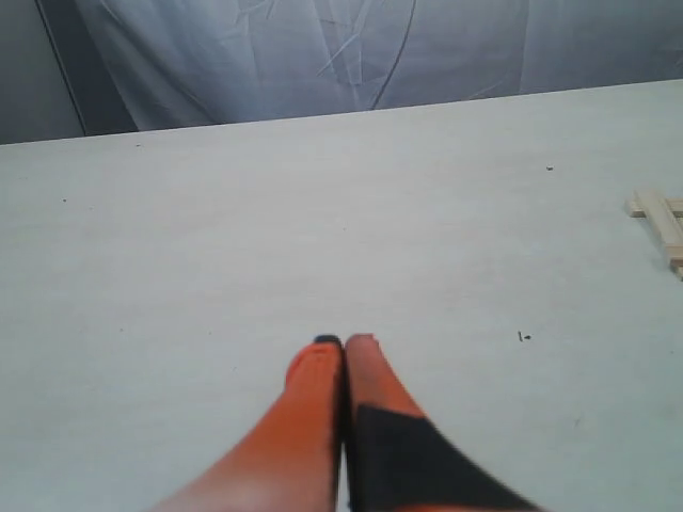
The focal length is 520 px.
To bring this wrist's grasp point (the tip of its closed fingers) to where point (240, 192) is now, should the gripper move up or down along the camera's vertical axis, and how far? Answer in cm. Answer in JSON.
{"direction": "up", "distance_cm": 7.1}

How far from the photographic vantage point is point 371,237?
1.462 feet

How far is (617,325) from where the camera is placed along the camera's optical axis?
0.350 metres

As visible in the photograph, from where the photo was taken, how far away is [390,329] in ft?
1.173

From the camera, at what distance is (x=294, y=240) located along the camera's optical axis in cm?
44.9

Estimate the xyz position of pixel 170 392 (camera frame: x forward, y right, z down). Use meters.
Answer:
(0.325, -0.104, 0.098)

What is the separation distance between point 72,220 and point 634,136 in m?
0.580

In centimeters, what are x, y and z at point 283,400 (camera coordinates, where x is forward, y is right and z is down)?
(8.7, -0.9, 2.8)

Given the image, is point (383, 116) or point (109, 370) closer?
point (109, 370)

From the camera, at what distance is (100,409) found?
1.045ft

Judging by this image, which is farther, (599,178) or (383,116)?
(383,116)

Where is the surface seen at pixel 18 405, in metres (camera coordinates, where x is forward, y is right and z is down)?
(0.323, -0.196, 0.106)

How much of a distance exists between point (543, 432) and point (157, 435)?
215 mm

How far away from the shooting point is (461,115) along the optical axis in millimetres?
641

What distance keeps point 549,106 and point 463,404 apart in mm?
468

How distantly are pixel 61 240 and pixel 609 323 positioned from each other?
444mm

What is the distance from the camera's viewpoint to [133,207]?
1.665ft

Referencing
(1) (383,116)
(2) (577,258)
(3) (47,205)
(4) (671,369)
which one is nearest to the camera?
(4) (671,369)

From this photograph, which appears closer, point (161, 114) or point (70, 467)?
point (70, 467)

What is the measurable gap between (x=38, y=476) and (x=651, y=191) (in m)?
0.497

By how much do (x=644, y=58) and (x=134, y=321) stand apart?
2.677 ft

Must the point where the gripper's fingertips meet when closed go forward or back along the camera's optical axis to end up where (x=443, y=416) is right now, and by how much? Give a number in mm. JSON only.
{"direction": "forward", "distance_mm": 181}

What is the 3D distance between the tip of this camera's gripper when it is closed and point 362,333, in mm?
240

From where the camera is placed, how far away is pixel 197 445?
0.294 metres

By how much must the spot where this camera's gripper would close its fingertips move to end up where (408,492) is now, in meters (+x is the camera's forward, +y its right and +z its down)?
(-0.057, 0.006, -0.001)

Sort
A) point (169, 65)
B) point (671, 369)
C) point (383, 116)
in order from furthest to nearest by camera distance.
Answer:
point (169, 65), point (383, 116), point (671, 369)

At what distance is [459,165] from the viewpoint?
0.539 metres
